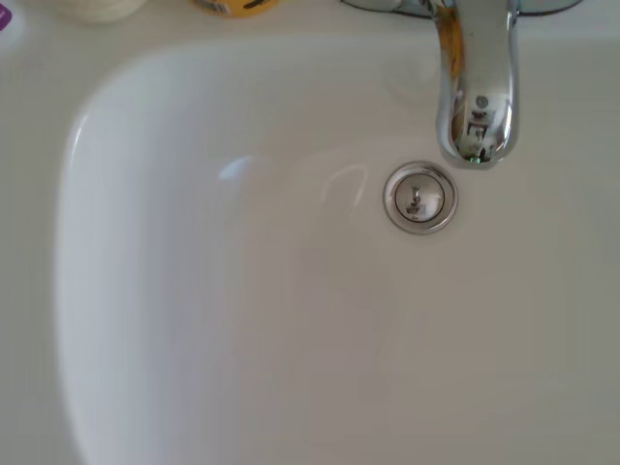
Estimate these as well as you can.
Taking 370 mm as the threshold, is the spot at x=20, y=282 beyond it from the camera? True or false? True
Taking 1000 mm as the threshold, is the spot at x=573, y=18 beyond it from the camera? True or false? False
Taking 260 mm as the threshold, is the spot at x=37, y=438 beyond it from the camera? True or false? True
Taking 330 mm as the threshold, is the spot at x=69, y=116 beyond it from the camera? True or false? True
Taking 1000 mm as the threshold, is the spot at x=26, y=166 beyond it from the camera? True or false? False
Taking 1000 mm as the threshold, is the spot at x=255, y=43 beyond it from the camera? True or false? False
